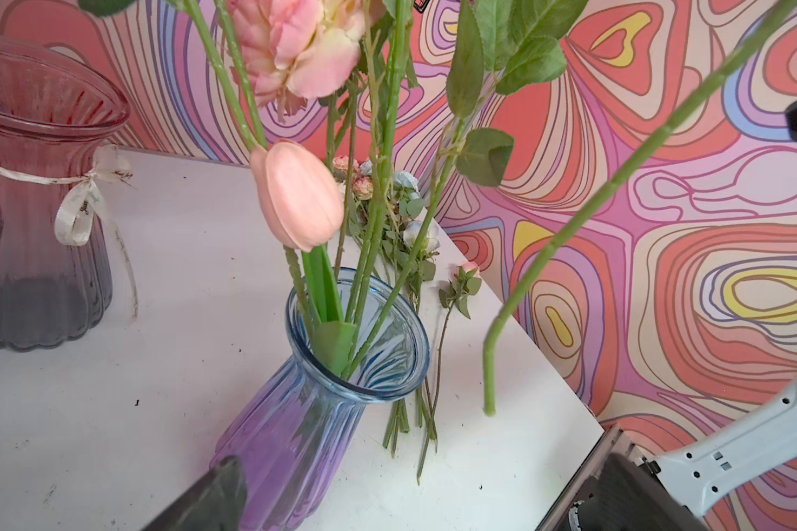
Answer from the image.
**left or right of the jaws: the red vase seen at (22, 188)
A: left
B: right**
A

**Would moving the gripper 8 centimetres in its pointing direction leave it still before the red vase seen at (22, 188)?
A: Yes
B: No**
A

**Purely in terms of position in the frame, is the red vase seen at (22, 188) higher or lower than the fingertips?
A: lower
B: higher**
B

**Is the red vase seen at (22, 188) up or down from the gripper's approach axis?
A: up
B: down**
A

